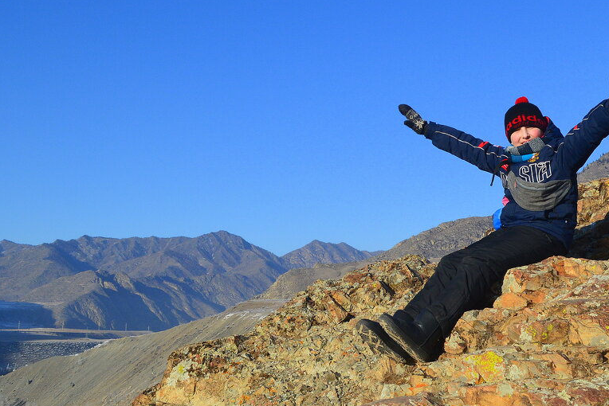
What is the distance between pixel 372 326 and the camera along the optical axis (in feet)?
17.3

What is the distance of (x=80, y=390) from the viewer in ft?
174

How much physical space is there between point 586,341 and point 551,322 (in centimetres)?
28

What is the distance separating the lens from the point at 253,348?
21.3 ft

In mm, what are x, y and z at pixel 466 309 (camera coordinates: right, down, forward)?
(1261, 825, 5503)

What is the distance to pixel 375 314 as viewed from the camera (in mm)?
6735

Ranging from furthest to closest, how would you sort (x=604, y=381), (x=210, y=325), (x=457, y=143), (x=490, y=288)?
(x=210, y=325) → (x=457, y=143) → (x=490, y=288) → (x=604, y=381)

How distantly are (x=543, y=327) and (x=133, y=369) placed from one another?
5042cm

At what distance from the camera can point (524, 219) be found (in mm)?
6186

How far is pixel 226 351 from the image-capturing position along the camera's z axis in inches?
254

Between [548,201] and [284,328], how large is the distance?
8.81 feet

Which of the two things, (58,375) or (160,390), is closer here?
(160,390)

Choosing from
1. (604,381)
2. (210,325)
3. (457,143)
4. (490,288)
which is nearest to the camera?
(604,381)

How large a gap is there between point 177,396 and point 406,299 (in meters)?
2.28

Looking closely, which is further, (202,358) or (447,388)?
(202,358)

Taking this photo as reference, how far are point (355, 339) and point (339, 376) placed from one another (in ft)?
1.63

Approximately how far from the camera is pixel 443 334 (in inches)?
208

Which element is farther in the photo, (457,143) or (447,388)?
(457,143)

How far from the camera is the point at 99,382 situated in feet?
173

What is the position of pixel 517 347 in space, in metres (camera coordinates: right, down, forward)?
(1.43, 0.97, 4.74)

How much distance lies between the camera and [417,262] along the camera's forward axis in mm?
8070

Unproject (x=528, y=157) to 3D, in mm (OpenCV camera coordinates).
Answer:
(1988, -406, 6212)

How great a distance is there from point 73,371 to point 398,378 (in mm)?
57199
